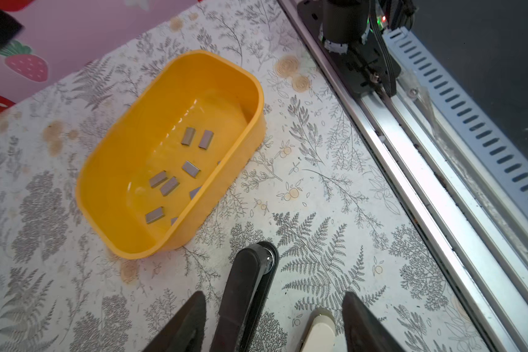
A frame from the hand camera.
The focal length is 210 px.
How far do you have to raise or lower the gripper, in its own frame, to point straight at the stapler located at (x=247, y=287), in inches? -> 3.0 inches down
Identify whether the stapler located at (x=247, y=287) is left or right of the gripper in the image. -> left
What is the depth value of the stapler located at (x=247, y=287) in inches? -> 7.4 inches
